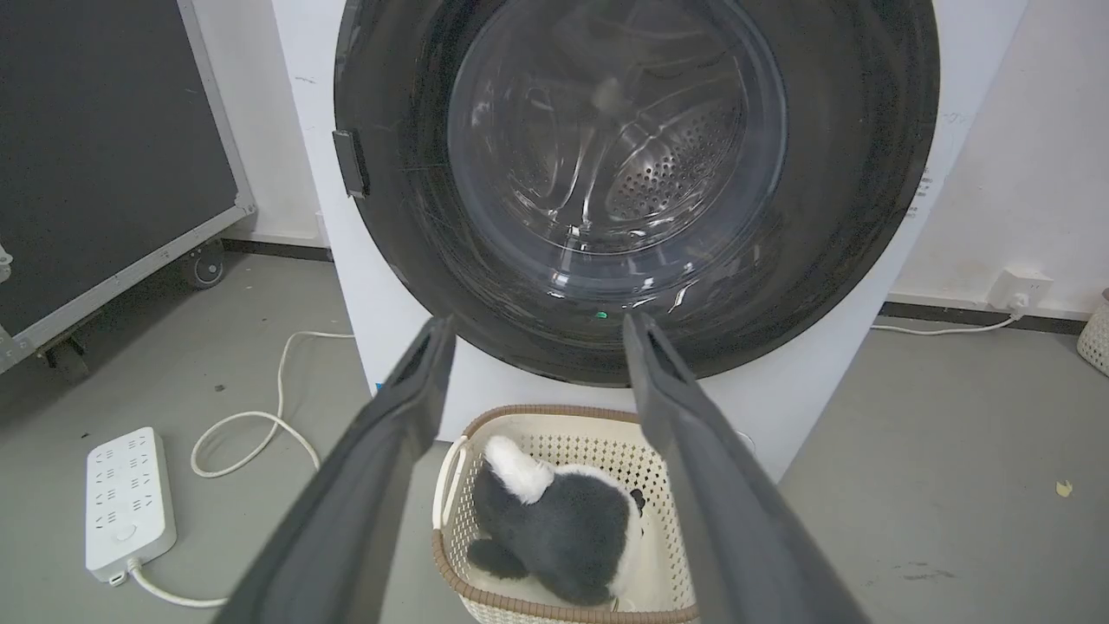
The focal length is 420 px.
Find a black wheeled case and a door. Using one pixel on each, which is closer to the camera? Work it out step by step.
Black wheeled case: at (105, 156), depth: about 74.9 cm
Door: at (849, 174), depth: about 32.4 cm
Compare the depths: 32.4 < 74.9
Closer: door
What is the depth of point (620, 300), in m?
0.45
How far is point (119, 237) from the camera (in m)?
0.80
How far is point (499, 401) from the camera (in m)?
0.58
